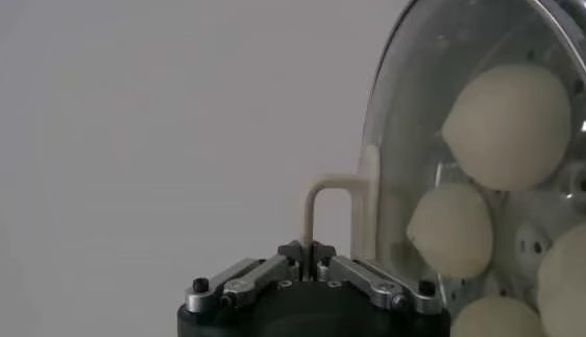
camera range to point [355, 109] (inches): 20.5
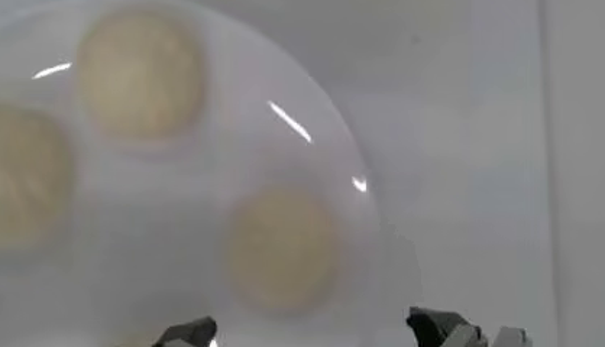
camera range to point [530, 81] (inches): 18.8
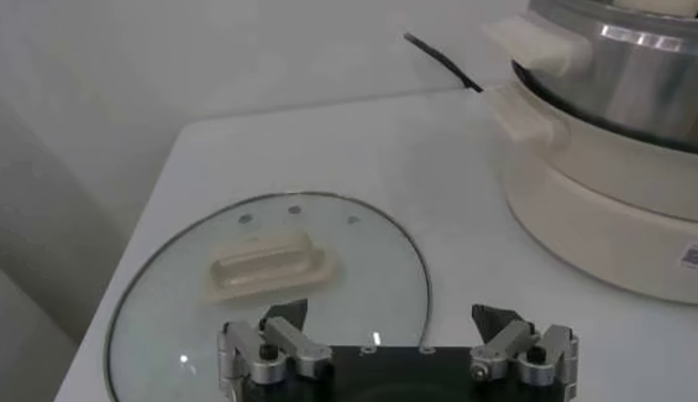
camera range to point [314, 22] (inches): 22.6
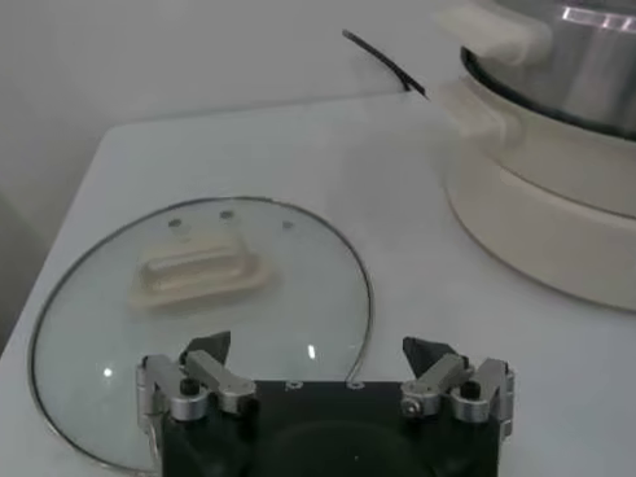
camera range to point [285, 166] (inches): 20.2
